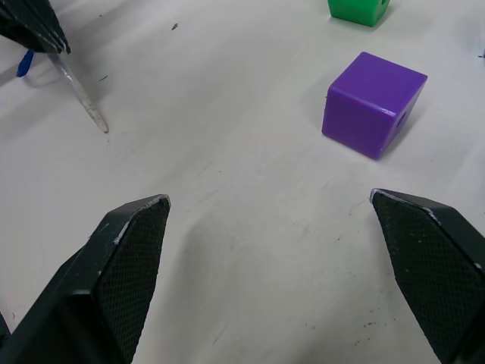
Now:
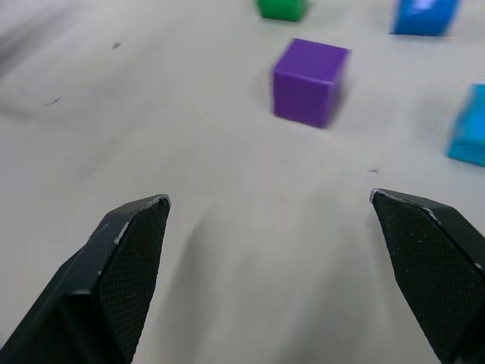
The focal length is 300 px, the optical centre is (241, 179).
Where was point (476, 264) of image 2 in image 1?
on the gripper
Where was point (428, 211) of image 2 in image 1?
on the gripper
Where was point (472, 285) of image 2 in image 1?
on the gripper
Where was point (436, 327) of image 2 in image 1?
on the gripper
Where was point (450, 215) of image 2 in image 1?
on the gripper
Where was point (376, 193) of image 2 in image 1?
on the gripper
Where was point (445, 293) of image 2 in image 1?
on the gripper
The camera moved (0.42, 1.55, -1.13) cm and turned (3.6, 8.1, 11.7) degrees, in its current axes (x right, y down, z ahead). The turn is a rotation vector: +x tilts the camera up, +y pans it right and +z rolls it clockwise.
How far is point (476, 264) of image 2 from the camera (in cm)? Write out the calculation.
Match in image 1: it moves with the camera, so can't triangulate
Estimated depth ≈ 5.8 cm
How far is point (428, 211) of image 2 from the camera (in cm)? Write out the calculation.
Match in image 1: it moves with the camera, so can't triangulate
Estimated depth ≈ 7.2 cm
